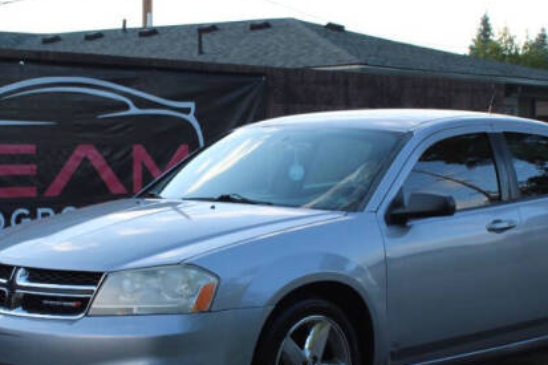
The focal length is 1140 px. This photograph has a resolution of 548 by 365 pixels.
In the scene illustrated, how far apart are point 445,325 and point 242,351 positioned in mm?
1408

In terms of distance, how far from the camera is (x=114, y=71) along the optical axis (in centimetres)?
949

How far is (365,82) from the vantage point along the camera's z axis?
12600 mm

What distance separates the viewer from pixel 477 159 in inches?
262

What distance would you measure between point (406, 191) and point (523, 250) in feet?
2.89

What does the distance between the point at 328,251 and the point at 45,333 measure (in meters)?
1.41

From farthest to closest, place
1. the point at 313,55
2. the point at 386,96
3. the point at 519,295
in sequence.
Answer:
the point at 313,55
the point at 386,96
the point at 519,295

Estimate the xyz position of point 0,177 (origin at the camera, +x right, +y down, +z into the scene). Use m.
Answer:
(-2.10, -0.04, 8.69)

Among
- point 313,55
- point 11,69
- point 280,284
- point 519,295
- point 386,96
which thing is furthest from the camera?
point 313,55

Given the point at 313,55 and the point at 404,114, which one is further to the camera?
the point at 313,55

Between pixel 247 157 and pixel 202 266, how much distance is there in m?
1.67

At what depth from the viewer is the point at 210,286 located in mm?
5109

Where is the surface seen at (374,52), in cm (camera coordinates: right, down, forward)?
(230, -297, 2617)

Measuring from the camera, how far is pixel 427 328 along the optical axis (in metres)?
5.99

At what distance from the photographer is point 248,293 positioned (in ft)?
16.9

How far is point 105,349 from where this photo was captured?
500cm

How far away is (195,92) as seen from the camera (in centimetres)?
1027

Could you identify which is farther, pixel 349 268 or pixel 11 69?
pixel 11 69

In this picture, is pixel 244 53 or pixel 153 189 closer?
pixel 153 189

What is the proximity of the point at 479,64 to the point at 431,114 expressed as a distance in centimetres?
2348

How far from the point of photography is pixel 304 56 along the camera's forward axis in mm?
25015

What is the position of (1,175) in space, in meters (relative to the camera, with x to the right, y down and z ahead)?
(-2.09, -0.05, 8.69)

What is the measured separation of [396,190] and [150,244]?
144 cm
